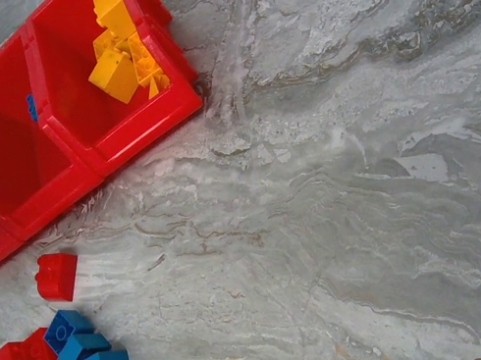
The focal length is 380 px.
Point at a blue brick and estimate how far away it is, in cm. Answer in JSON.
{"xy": [69, 323], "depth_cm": 34.7}
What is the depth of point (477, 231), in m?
0.241
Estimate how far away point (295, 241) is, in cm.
29.3
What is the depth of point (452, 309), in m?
0.238
